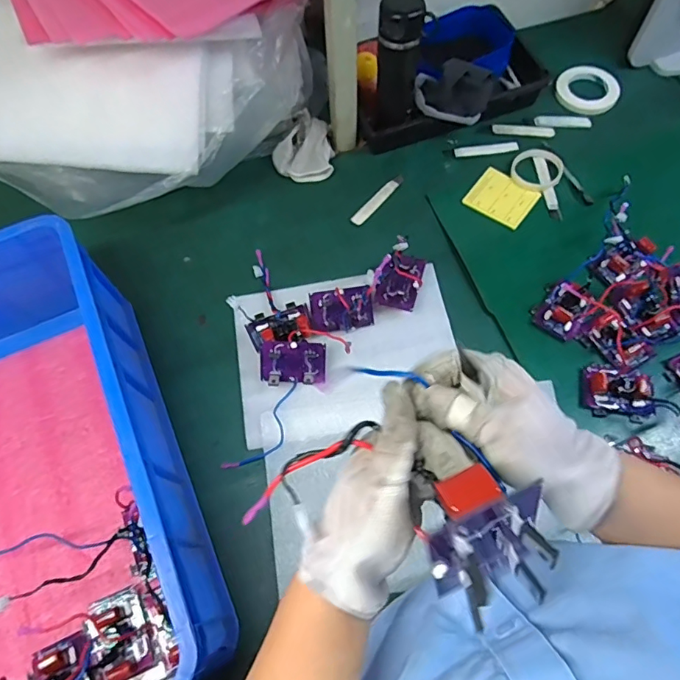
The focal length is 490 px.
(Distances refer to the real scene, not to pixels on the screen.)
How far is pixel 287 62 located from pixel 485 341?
54.7 centimetres

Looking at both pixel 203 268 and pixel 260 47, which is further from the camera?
pixel 203 268

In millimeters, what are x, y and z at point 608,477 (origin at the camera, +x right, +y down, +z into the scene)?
(147, 76, 271)

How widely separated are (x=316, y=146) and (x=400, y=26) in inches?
9.63

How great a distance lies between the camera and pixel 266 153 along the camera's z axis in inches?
37.45

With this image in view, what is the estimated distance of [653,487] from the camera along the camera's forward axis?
1.017 feet

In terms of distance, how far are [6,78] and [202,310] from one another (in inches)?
16.60

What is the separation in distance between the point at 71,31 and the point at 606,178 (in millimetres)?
885

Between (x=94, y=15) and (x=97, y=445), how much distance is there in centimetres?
58.7

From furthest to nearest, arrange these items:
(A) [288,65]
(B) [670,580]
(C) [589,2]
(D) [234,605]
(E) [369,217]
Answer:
(C) [589,2]
(E) [369,217]
(A) [288,65]
(D) [234,605]
(B) [670,580]

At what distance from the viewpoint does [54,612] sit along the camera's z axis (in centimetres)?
64.4

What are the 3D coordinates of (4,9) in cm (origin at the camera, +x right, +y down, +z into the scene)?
(-46.4, -45.7, 68.1)

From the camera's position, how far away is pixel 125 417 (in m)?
0.551

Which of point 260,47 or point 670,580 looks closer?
point 670,580

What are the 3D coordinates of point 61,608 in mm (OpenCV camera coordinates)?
(-365, 353, 646)

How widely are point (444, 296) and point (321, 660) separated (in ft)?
2.047

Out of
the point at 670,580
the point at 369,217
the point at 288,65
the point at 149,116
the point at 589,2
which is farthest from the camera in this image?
the point at 589,2

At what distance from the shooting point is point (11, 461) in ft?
2.376

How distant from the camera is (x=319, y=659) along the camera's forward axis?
0.279 m

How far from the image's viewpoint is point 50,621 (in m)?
0.633

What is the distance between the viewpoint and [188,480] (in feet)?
2.304

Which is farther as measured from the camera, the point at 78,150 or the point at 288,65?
the point at 288,65

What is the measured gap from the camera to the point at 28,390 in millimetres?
768
